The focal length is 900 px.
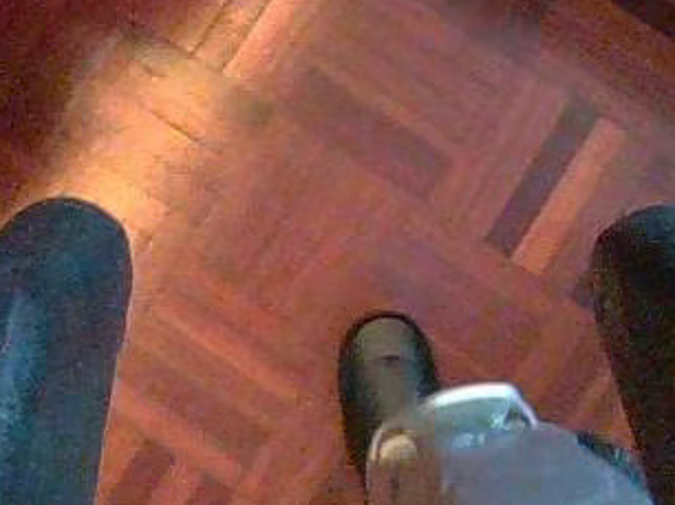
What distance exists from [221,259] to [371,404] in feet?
0.511

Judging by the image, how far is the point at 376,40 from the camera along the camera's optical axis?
2.117 feet

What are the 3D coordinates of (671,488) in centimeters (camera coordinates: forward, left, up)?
(9.1, -3.3, -2.3)

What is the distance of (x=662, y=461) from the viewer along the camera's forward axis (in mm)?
93

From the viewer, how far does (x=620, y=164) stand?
0.655 m

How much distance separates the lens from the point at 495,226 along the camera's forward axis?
0.653 m

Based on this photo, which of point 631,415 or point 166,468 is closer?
point 631,415

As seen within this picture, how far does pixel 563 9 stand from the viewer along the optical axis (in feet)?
2.125

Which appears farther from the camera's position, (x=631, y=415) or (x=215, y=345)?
(x=215, y=345)

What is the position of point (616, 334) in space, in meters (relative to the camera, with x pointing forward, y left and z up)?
(0.103, -0.031, -0.009)

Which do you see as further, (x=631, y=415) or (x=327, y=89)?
(x=327, y=89)

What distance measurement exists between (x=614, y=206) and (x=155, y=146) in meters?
0.334

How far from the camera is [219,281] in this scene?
650 millimetres

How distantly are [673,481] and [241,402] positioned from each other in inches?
22.70

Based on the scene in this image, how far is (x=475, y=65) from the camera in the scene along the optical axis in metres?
0.651

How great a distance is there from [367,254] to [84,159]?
0.215 metres

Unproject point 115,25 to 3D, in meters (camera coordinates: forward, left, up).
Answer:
(0.639, 0.161, 0.165)

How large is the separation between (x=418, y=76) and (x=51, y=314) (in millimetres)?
595

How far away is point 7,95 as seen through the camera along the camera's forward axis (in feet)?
2.101

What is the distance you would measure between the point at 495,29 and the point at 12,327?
619 mm

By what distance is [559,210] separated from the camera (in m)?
0.656
